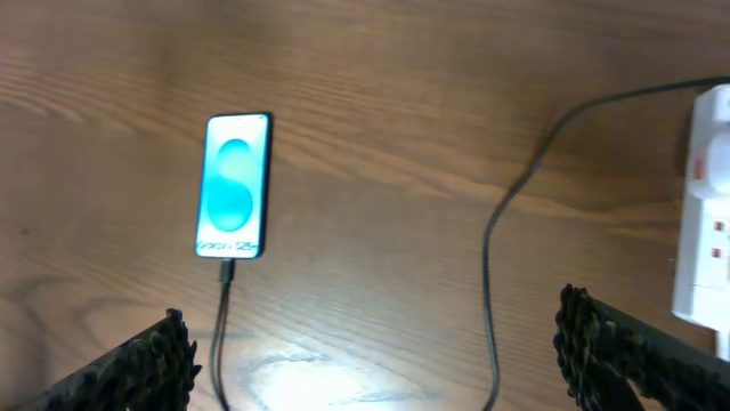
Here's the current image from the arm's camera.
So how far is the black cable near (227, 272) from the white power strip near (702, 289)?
0.426 m
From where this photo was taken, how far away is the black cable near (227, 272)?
0.388 m
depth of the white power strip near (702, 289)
0.297 m
